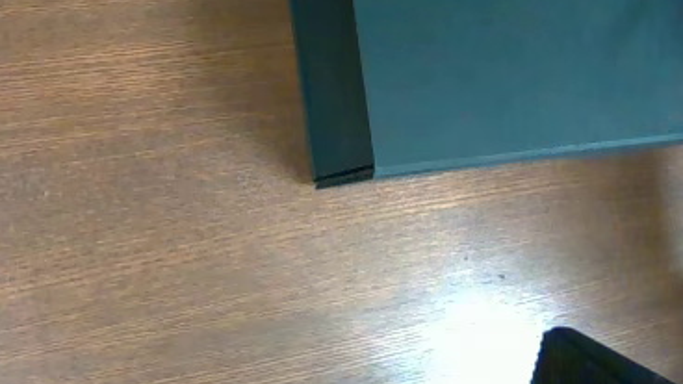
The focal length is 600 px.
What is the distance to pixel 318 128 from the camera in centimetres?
31.8

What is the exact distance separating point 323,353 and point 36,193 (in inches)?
6.81

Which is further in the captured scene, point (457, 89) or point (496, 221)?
point (496, 221)

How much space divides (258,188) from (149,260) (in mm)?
69

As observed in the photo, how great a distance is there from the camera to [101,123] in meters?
0.294

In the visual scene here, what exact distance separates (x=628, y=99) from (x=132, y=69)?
0.243 m

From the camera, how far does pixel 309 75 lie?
0.319m

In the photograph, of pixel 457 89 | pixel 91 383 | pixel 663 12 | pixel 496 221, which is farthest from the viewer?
pixel 496 221

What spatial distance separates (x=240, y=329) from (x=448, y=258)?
0.127 m

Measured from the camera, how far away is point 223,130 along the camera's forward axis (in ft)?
1.041

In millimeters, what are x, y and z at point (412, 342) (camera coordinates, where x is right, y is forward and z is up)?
(39, 354, -84)

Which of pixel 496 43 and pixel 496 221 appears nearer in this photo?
pixel 496 43

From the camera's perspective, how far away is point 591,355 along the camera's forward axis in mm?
89

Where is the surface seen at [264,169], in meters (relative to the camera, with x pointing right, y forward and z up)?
(-0.042, 0.325, 0.012)

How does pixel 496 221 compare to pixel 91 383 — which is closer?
pixel 91 383

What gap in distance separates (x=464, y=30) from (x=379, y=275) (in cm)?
14.4

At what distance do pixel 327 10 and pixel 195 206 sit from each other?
4.75 inches

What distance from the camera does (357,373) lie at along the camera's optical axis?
0.341 m

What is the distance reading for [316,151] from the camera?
326mm

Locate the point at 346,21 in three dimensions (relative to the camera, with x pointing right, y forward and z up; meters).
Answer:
(0.002, 0.265, 0.076)

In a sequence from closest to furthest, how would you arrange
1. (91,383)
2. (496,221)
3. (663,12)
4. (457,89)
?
(457,89) → (91,383) → (663,12) → (496,221)

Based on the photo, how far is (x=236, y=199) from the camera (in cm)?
31.9

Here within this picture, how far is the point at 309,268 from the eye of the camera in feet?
1.094
